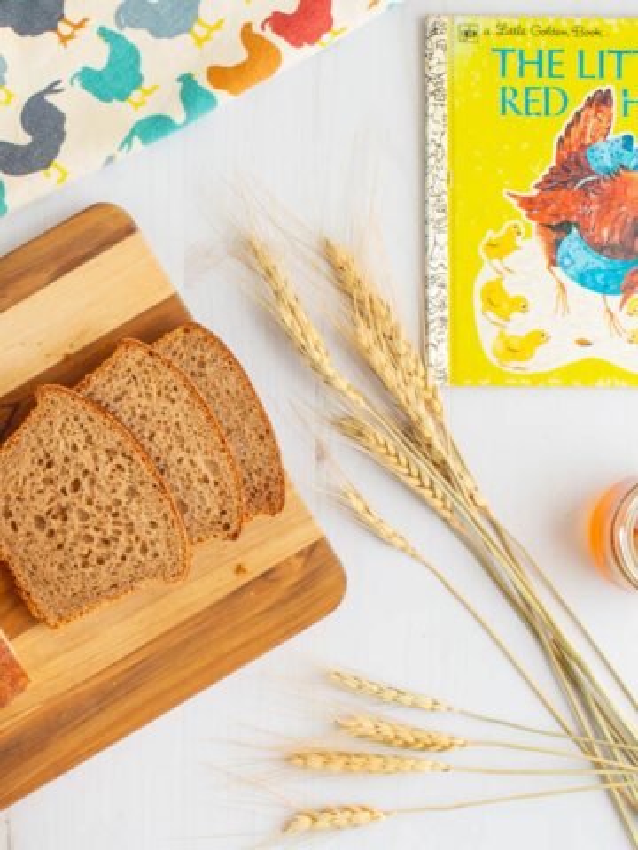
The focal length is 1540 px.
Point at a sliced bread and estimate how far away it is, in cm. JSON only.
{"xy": [172, 434], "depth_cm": 77.9}
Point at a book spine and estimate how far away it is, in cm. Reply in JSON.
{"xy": [438, 197], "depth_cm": 82.3}
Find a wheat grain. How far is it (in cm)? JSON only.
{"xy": [385, 323], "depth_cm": 80.9}
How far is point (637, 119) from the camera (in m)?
0.827
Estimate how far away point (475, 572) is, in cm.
83.3
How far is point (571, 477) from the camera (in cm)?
84.2
